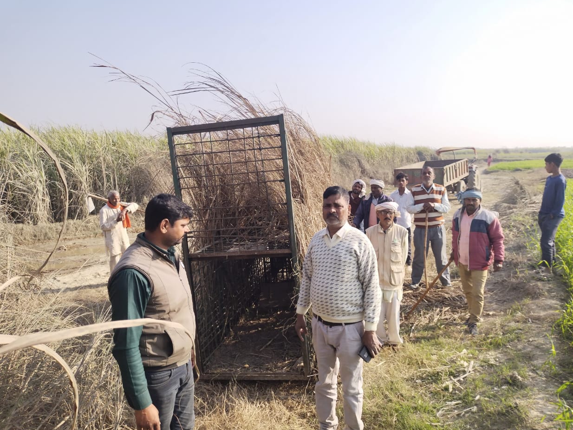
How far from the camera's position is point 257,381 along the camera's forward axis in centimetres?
387

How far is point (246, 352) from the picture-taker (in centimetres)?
441

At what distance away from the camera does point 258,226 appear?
3700mm

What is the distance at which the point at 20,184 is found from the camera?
31.9ft

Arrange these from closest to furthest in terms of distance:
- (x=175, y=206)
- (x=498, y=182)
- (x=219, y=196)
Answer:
(x=175, y=206), (x=219, y=196), (x=498, y=182)

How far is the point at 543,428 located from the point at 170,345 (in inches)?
113

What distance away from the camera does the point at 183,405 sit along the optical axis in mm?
2339

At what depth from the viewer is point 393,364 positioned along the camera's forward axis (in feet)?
13.1

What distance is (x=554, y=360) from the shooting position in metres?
3.79

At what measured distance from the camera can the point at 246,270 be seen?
5417mm

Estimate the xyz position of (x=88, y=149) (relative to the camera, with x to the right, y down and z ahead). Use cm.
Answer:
(-684, -228, 1315)

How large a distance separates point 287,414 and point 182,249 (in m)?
1.79

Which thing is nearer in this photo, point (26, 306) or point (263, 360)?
point (26, 306)

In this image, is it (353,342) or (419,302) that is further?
(419,302)

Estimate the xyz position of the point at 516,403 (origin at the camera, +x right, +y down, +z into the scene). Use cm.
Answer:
(195, 160, 318)

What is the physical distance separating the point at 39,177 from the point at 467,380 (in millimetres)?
11884

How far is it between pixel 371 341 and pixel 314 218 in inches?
62.6

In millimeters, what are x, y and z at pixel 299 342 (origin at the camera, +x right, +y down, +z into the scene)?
(155, 1540, 4562)

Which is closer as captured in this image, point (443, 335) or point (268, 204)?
point (268, 204)

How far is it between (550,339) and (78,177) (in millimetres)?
12717

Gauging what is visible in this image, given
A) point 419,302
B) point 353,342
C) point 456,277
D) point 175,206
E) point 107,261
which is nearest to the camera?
point 175,206

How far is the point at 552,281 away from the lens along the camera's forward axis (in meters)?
5.87

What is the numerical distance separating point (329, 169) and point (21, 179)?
977cm
